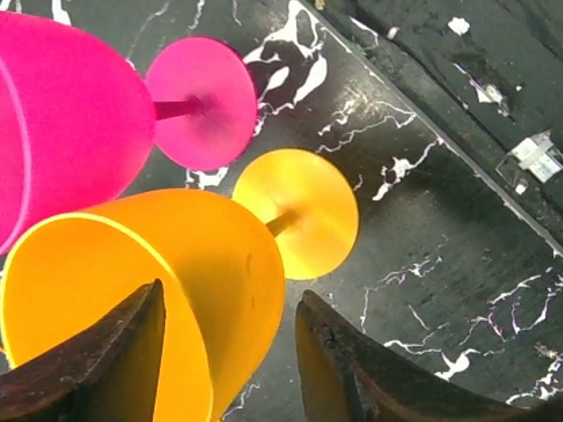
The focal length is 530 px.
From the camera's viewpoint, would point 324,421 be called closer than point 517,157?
Yes

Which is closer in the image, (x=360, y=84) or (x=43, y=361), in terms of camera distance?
(x=43, y=361)

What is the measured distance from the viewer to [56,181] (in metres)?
0.153

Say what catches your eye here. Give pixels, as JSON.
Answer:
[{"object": "orange wine glass", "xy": [233, 271]}]

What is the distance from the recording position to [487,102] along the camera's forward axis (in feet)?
0.828

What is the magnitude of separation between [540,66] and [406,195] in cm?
8.0

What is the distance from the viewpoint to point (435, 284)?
279 mm

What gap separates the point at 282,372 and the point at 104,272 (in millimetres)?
170

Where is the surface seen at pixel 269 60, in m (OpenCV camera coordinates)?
(-0.006, -0.079, 0.283)

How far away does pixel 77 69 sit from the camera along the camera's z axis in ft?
0.548

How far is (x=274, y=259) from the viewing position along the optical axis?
192 millimetres

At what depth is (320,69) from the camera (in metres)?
0.275

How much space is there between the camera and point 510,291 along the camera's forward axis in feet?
0.873

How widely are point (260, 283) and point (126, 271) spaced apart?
0.195 feet

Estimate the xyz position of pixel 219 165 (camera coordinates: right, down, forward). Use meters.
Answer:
(-0.036, -0.026, 0.305)

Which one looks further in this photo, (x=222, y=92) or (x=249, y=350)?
(x=222, y=92)

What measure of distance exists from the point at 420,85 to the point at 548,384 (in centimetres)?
16.0

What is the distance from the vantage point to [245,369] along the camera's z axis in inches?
6.49
